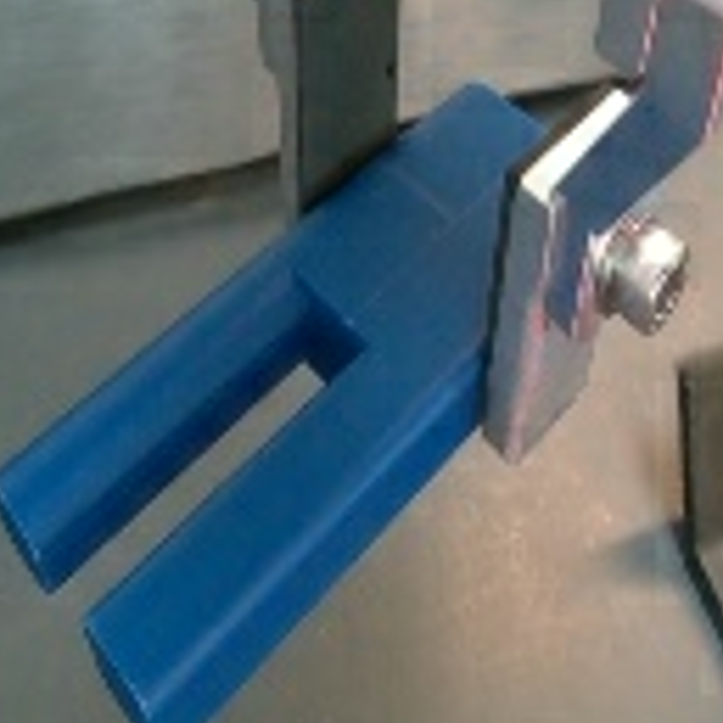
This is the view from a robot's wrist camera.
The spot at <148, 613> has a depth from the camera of 115 mm.
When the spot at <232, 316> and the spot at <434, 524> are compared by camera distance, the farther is the spot at <434, 524>.
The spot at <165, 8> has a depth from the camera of 294 mm.
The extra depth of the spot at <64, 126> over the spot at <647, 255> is 166 mm.
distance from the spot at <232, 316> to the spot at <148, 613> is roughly 43 mm
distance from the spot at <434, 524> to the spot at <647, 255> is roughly 137 mm
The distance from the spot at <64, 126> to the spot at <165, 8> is 43 mm.
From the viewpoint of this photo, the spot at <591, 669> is 228 mm away.
